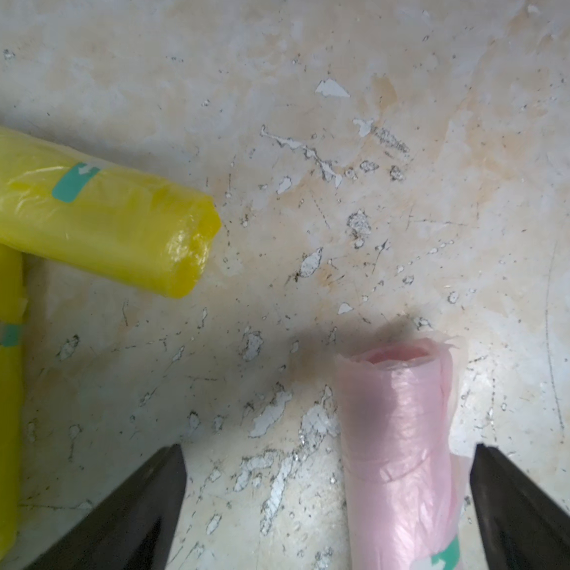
What is the projected distance from the fingertips to the loose pink roll at (397, 440) along the approach direction?
=> Approx. 0.031 m
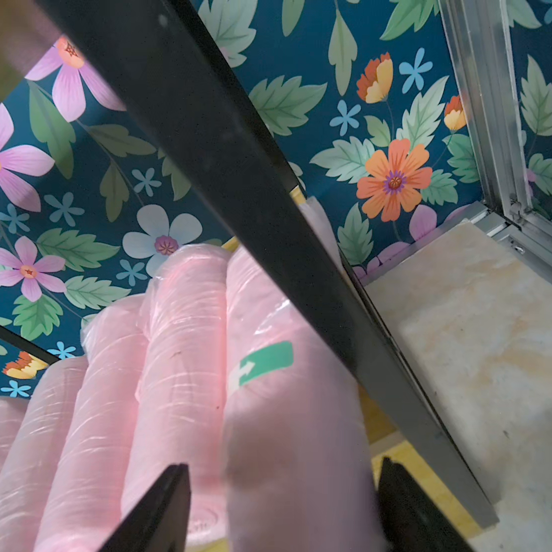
What is the projected distance from the fingertips to the green label at (264, 361) along the approach direction?
=> Approx. 0.021 m
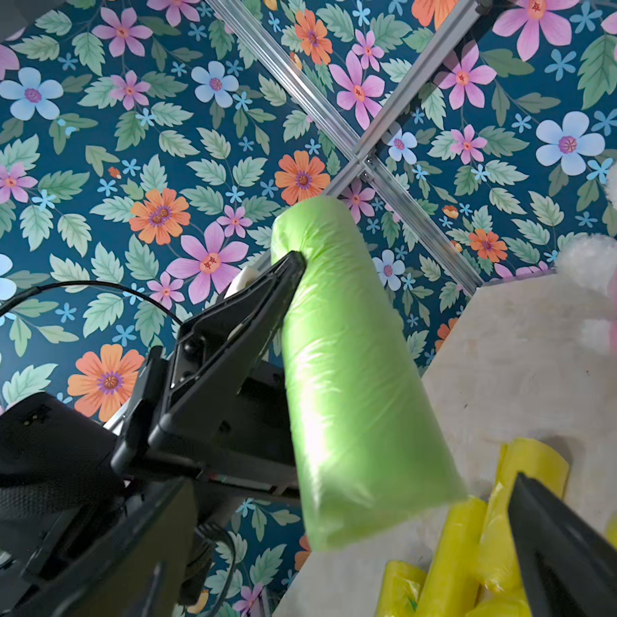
What is the projected distance from the fingertips to the lime green roll at (351, 374) along the approach direction?
=> Approx. 0.026 m
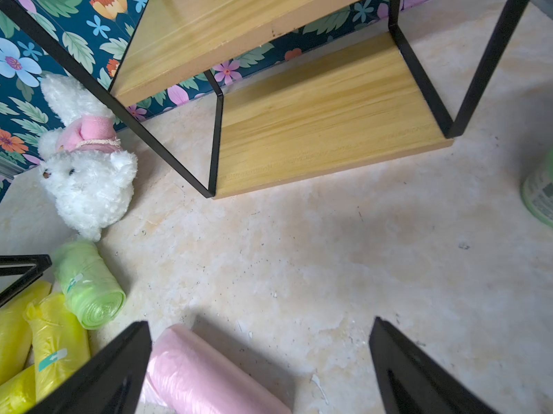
What is the projected distance from the fingertips to the pale pink roll at (199, 372) along the approach direction?
=> Approx. 0.055 m
